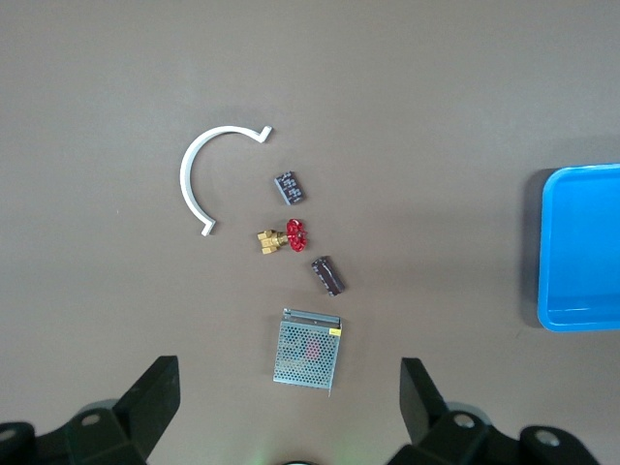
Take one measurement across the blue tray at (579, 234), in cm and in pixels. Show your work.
Physical size ~ 26.2 cm
Opposite edges: (578, 167), (578, 330)
Size in pixels = 330 - 167 = 163 px
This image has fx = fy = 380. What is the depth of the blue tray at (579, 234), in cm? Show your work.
Distance = focal length * physical size / size in pixels = 380 * 26.2 / 163 = 61.1 cm
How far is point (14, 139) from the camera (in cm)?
60.0
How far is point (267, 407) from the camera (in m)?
0.68
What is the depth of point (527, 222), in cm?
60.0
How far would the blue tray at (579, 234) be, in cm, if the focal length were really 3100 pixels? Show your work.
Distance = focal length * physical size / size in pixels = 3100 * 26.2 / 163 = 498.3 cm
